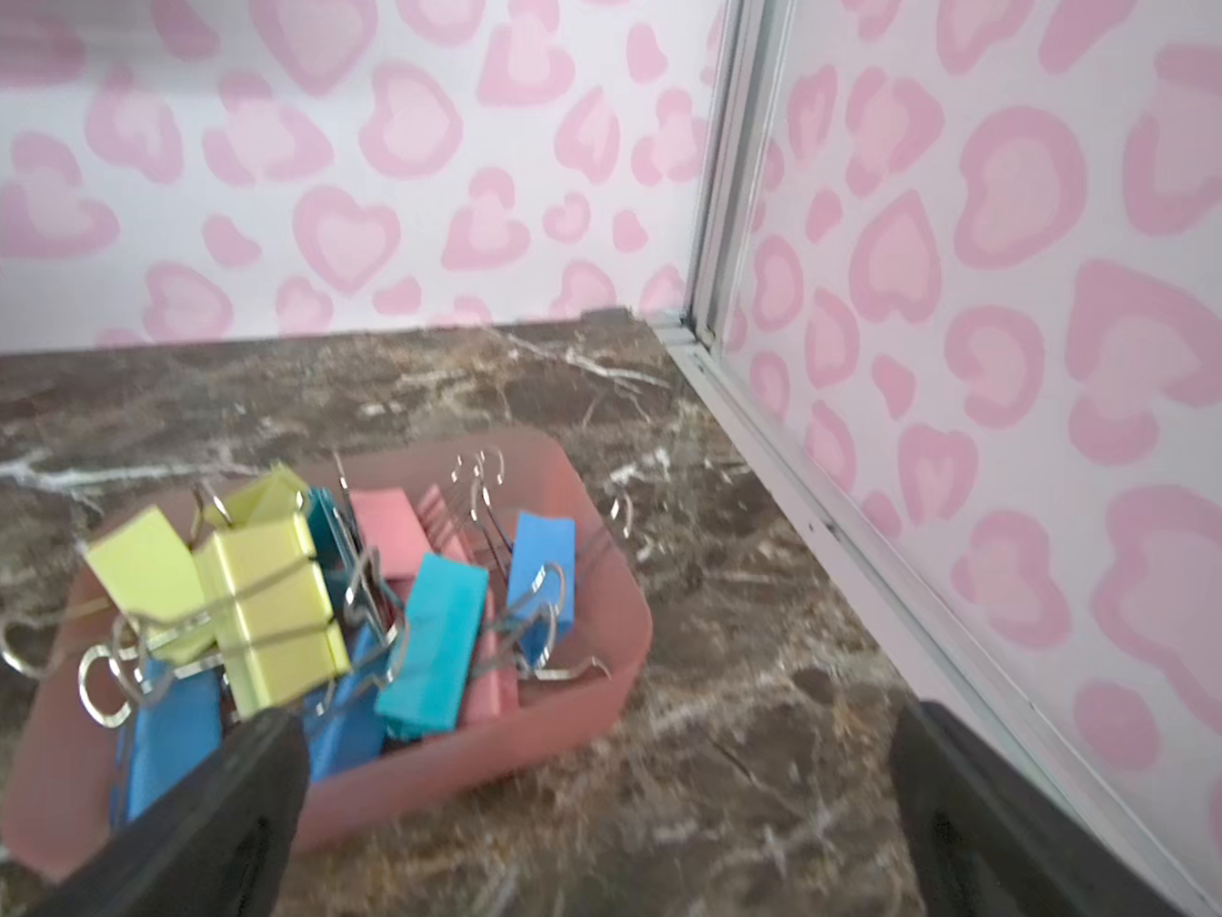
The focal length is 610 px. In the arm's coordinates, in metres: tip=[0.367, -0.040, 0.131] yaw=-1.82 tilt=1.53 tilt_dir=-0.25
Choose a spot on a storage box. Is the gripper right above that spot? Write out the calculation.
Storage box: pixel (576, 696)
Where the gripper would land: below the image
Error right in the image ≈ -0.002 m
Error up in the image ≈ 0.065 m
Image right, in the arm's axes = (cos(yaw), sin(yaw)) = (cos(-1.82), sin(-1.82)) = (-0.247, -0.969)
Image up, in the arm's axes = (-sin(yaw), cos(yaw)) = (0.969, -0.247)
Move = error right * image right + error up * image up = -0.002 * (-0.247, -0.969) + 0.065 * (0.969, -0.247) = (0.063, -0.014) m
New position = tip + move = (0.367, -0.040) + (0.063, -0.014) = (0.430, -0.054) m
Length of the move = sqrt(0.063^2 + (-0.014)^2) = 0.065 m
Lined up (within 0.02 m)? 0.065 >= 0.02, so no
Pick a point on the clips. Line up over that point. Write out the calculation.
Clips: pixel (275, 604)
Where the gripper would land: below the image
Error right in the image ≈ -0.099 m
Error up in the image ≈ 0.079 m
Image right, in the arm's axes = (cos(yaw), sin(yaw)) = (cos(-1.82), sin(-1.82)) = (-0.247, -0.969)
Image up, in the arm's axes = (-sin(yaw), cos(yaw)) = (0.969, -0.247)
Move = error right * image right + error up * image up = -0.099 * (-0.247, -0.969) + 0.079 * (0.969, -0.247) = (0.101, 0.076) m
New position = tip + move = (0.367, -0.040) + (0.101, 0.076) = (0.468, 0.036) m
Length of the move = sqrt(0.101^2 + 0.076^2) = 0.126 m
Lined up before moving (within 0.02 m)? 0.126 >= 0.02, so no
